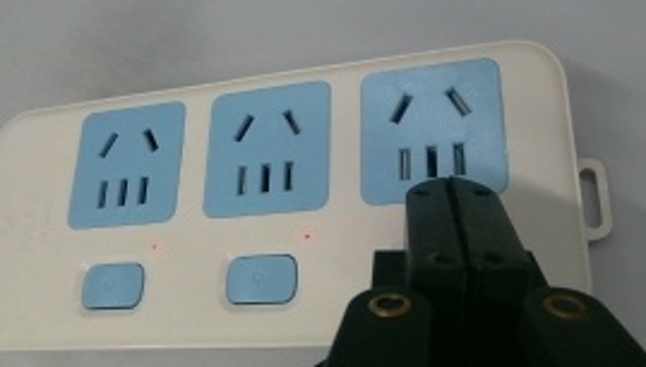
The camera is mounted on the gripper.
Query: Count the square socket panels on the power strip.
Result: There are three square socket panels.
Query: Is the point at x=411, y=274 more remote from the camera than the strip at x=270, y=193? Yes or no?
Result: no
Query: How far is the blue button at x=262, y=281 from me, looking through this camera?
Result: Around 12.5 centimetres.
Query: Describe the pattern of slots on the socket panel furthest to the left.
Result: It has two slanted slots at the top and a row of three upright slots below them.
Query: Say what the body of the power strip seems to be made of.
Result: Hard plastic
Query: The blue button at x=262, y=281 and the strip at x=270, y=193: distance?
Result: About 2.1 centimetres, straight-line.
